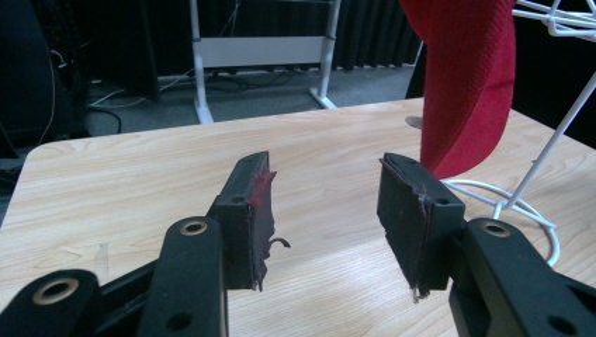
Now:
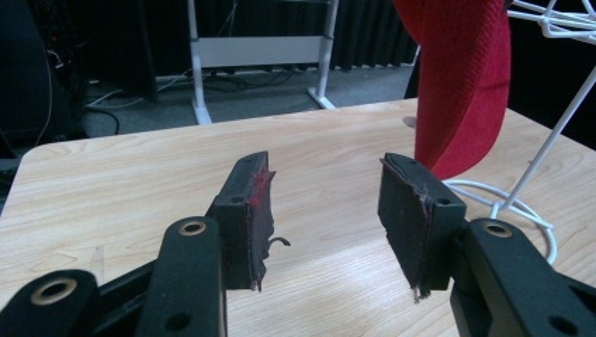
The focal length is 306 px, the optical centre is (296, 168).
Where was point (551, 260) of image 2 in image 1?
[554, 260]
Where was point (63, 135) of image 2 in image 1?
[66, 134]
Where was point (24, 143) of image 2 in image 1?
[27, 143]
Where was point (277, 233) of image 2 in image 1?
[279, 233]
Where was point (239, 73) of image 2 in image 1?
[241, 73]
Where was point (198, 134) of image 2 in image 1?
[201, 133]
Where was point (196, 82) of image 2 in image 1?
[198, 82]
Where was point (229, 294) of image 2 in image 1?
[231, 293]
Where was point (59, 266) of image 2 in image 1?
[64, 263]
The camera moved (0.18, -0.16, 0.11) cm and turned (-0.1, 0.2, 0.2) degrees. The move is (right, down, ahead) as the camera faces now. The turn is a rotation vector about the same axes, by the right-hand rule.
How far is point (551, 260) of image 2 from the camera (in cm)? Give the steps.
Match in image 1: (554, 260)
Lens distortion: small
With the camera's turn undone = (554, 260) rotated by (0.1, -0.2, -0.2) degrees = (552, 258)
Shift in y = 258 - 260 = -2 px, too small to triangulate
Depth ≈ 29.7 cm
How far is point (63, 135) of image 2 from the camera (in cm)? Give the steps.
Match in image 1: (66, 134)
Lens distortion: small
With the camera's turn undone = (66, 134) rotated by (0.1, -0.2, -0.2) degrees = (64, 134)
Shift in x = 64 - 63 = 1 px, too small to triangulate
Depth ≈ 127.0 cm
